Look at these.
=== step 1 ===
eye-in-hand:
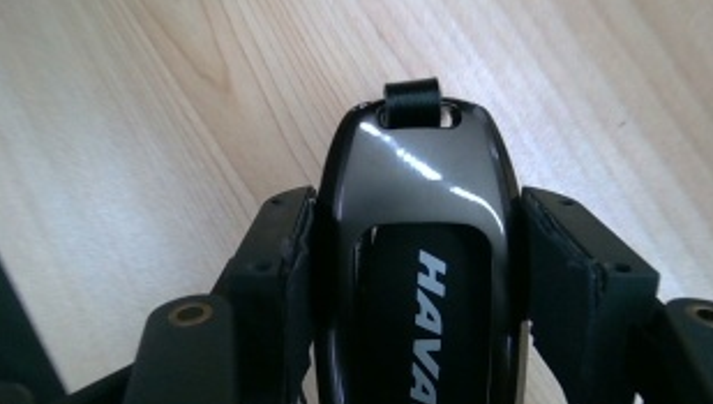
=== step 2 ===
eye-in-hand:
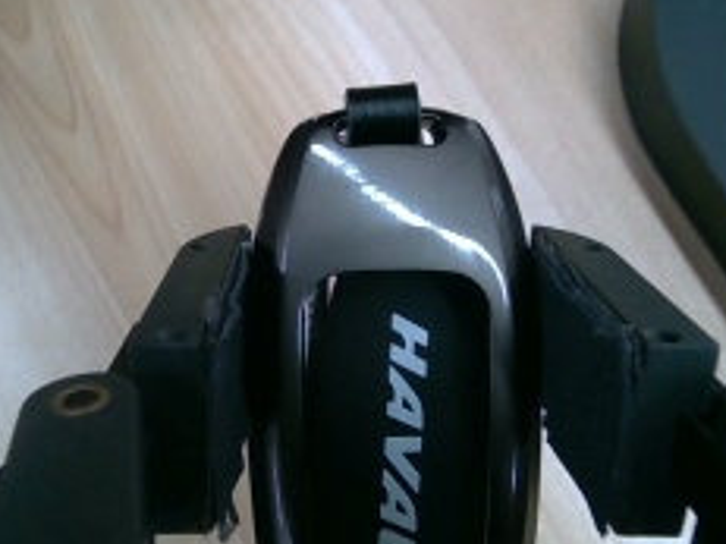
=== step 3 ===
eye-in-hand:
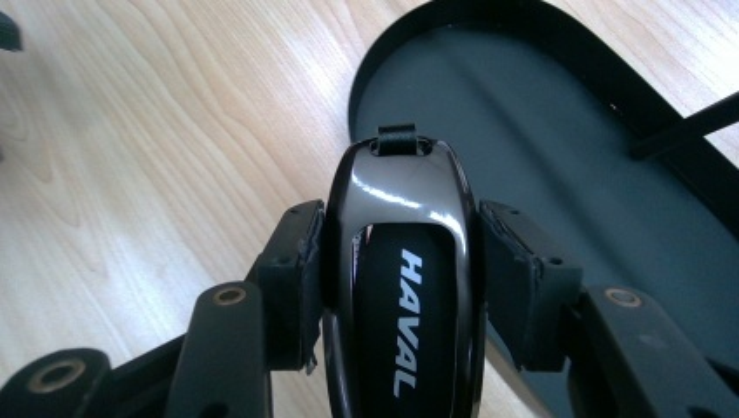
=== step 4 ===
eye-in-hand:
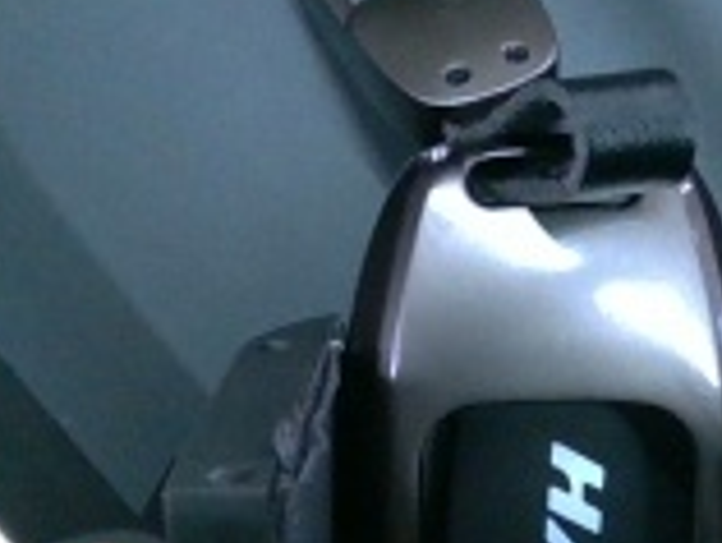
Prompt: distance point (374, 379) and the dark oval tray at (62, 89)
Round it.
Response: 7 centimetres

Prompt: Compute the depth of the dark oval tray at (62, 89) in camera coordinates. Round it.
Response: 14 centimetres

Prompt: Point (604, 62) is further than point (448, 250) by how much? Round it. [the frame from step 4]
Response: 4 centimetres

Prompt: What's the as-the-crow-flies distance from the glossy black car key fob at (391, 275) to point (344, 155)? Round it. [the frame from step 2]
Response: 2 centimetres

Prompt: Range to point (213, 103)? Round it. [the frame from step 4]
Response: 14 centimetres

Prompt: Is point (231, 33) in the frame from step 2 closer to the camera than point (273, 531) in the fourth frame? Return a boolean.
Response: false

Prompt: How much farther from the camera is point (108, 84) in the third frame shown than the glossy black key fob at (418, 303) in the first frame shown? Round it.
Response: 17 centimetres

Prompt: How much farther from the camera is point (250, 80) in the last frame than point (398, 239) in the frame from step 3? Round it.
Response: 5 centimetres

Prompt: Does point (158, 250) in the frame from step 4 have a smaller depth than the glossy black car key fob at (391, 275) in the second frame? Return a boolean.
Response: false

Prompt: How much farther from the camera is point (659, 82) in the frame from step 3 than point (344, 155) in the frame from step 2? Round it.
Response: 14 centimetres

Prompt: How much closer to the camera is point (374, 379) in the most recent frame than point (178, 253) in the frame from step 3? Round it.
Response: 15 centimetres

